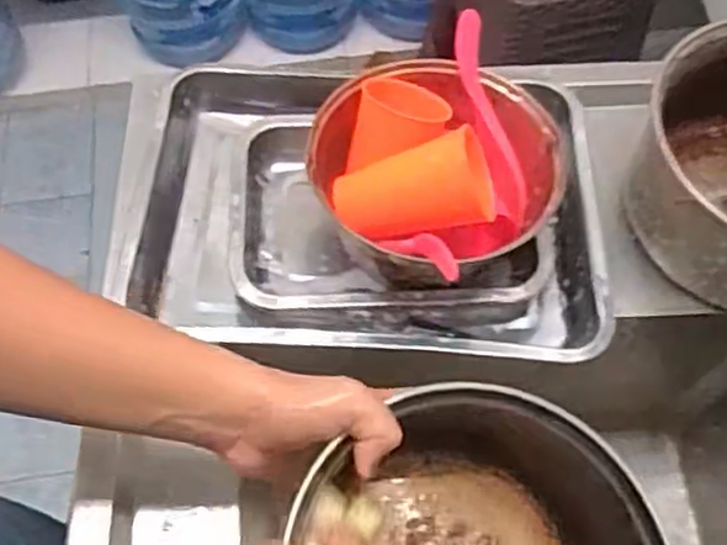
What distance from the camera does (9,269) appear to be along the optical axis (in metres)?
0.443

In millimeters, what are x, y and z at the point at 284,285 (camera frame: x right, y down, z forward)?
(-69, 9, 679)

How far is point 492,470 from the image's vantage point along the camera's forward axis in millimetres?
615

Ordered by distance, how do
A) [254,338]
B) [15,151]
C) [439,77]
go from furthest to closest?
[15,151] → [439,77] → [254,338]

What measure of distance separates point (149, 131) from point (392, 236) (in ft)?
0.874

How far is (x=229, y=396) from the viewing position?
481 millimetres

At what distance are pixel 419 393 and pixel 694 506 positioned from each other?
52.2 cm

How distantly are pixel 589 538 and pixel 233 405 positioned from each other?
0.966ft

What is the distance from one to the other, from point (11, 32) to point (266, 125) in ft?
4.822

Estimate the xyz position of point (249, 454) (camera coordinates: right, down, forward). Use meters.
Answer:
(-0.072, 0.113, 0.505)

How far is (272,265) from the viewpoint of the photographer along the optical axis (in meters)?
0.685

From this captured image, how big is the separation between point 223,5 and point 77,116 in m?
0.450

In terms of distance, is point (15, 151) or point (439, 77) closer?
point (439, 77)

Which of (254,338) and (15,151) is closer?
(254,338)

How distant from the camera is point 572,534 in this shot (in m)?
0.602

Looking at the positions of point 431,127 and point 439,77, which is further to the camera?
point 439,77

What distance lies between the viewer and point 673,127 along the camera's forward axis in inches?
29.54

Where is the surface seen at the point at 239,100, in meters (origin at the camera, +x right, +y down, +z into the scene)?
(-0.120, -0.167, 0.749)

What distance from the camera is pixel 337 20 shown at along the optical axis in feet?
6.065

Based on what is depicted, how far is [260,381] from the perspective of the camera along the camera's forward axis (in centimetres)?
48.7

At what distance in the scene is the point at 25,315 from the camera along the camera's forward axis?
1.461 ft

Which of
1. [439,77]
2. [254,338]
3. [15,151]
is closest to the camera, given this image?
[254,338]

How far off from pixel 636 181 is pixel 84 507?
0.501 meters
